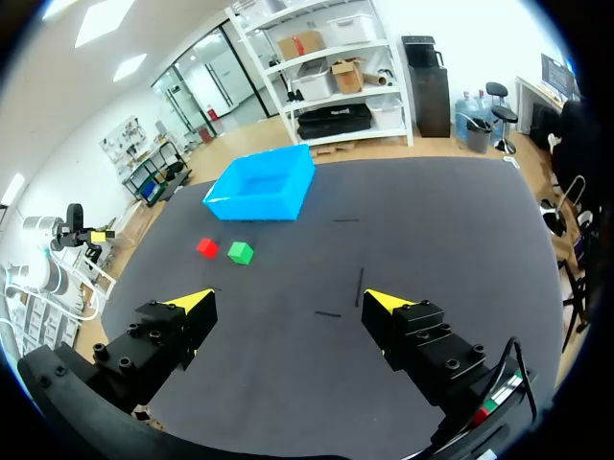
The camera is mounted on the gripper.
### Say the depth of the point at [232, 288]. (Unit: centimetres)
33.8

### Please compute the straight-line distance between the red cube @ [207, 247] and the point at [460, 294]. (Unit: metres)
0.455

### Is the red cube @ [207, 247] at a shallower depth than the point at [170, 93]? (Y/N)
Y

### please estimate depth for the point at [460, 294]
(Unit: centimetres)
18.8

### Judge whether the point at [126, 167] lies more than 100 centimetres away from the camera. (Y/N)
Y

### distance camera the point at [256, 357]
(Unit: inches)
9.4

